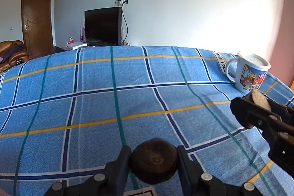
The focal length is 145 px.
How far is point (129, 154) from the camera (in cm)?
10.9
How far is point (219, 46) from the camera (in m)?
0.961
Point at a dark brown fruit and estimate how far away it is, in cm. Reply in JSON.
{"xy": [154, 161], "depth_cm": 10.2}
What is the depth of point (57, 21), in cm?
256.3
